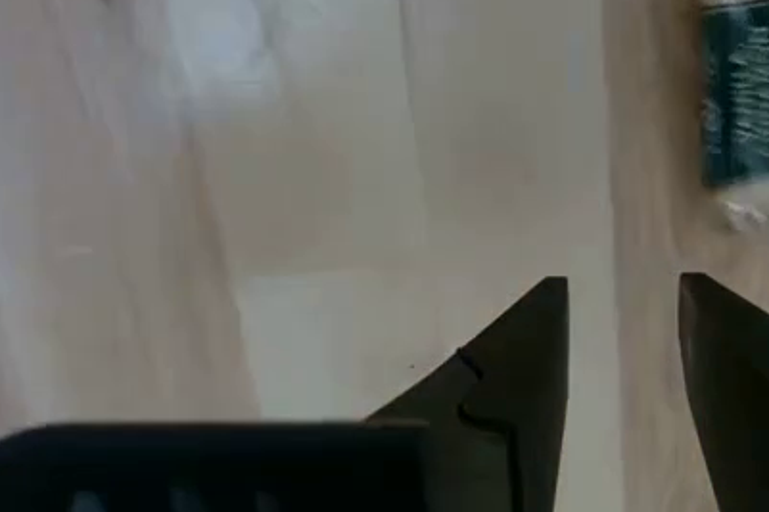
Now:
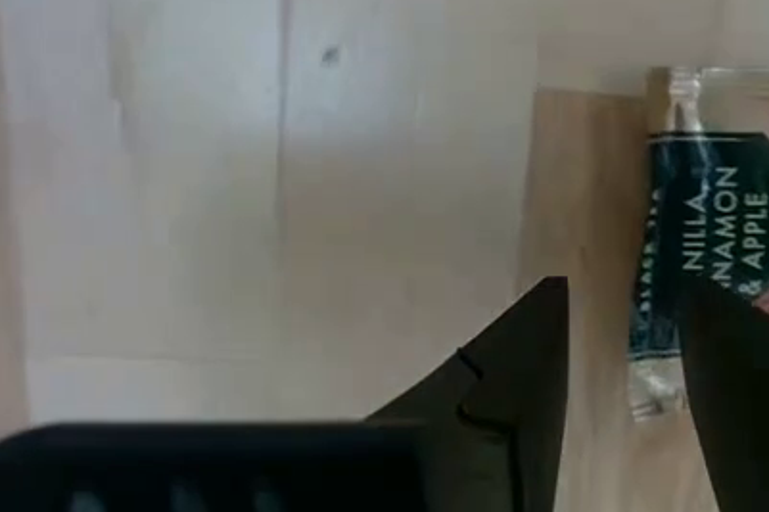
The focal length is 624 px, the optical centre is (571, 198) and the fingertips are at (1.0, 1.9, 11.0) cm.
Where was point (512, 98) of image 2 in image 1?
out of view
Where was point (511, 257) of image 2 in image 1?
[603, 129]
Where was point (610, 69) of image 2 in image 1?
out of view
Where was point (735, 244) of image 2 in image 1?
out of view
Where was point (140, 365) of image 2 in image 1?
[322, 277]
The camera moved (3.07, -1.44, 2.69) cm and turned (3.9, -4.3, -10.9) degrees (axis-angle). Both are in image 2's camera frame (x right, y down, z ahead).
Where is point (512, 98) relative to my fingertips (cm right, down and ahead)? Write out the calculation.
Match in image 1: out of view, so can't triangulate
Depth by eye: about 10.9 cm
Right of the camera = (x - centre x) * depth / focal length = (512 - 571) * 10.9 / 624 = -1.0 cm
Down from the camera = (y - centre y) * depth / focal length = (98 - 198) * 10.9 / 624 = -1.7 cm
From the fingertips = (right, down, depth) - fingertips = (-1.0, -1.7, 10.9) - (1.0, 1.9, 11.0) = (-2.0, -3.6, -0.1) cm
Between the fingers? no
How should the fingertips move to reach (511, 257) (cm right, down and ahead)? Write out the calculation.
Match in image 1: (603, 129)
Lens distortion: small
Without the rotation = (603, 129) rotated by (-3.9, 4.3, 10.9) degrees = (658, 183)
Disparity in x = 658 - 511 = 147 px
Pixels from centre = 658 - 571 = 87 px
Depth = (focal length * move right - pixels from centre * move ahead) / disparity = (624 * 3.07 - 87 * 2.69) / 147 = (1915.68 - 234.03) / 147 = 1681.65 / 147 = 11.4 cm
Right of the camera = (x - centre x) * depth / focal length = (511 - 571) * 11.4 / 624 = -1.1 cm
Down from the camera = (y - centre y) * depth / focal length = (257 - 198) * 11.4 / 624 = 1.1 cm
From the fingertips = (right, down, depth) - fingertips = (-1.1, 1.1, 11.4) - (1.0, 1.9, 11.0) = (-2.1, -0.8, 0.4) cm
Between the fingers? maybe
